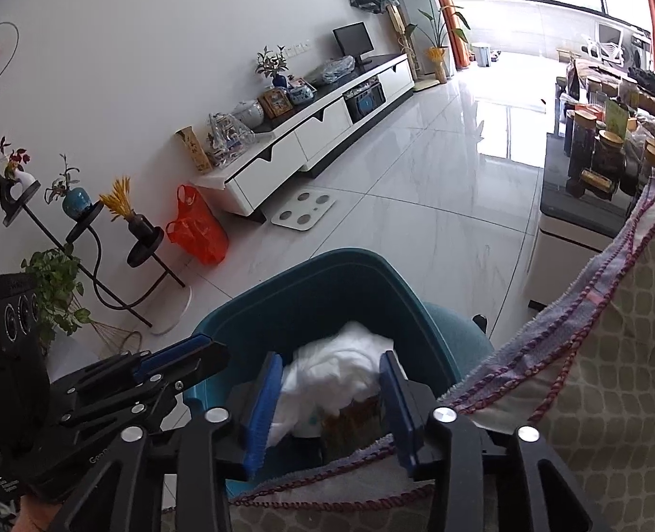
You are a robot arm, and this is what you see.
Looking through the camera, pixel (302, 325) is about 1.0 feet away.
Compared with pixel (407, 397), pixel (354, 172) is farther from the lens by 5.2 feet.
Checking pixel (267, 153) against pixel (522, 301), the farther from the camera turns out to be pixel (267, 153).
